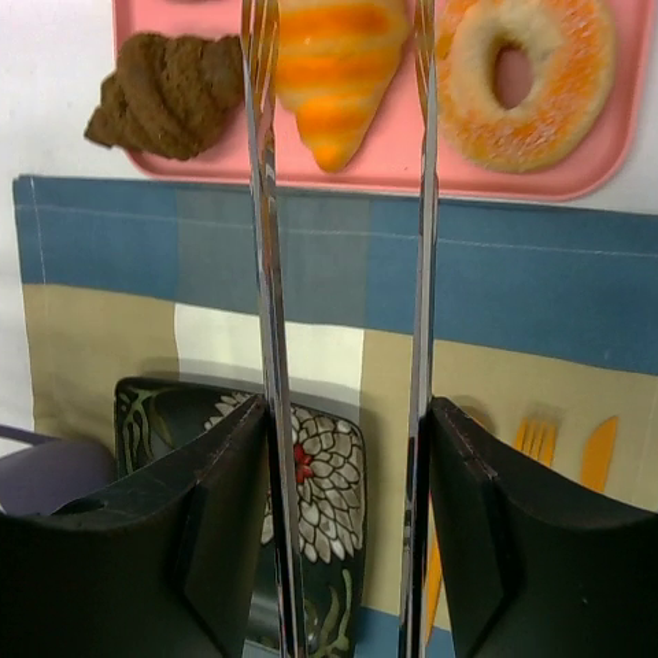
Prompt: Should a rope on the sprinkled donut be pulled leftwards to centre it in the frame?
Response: Yes

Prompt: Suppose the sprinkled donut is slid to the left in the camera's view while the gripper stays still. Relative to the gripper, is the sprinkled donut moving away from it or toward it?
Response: Toward it

